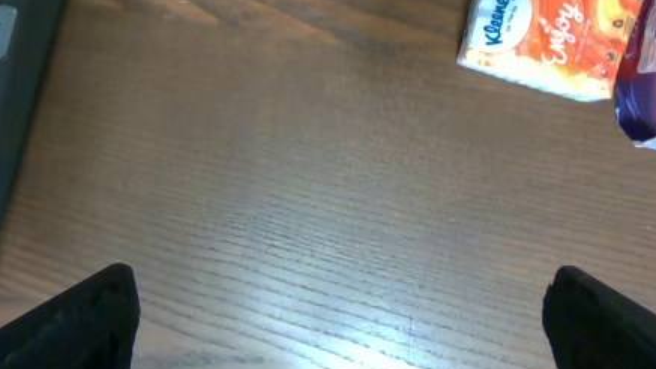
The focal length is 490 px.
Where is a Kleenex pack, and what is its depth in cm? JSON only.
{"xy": [548, 32], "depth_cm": 23.0}
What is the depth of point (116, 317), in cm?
9.0
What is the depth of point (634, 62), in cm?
22.1
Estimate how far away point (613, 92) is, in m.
0.237
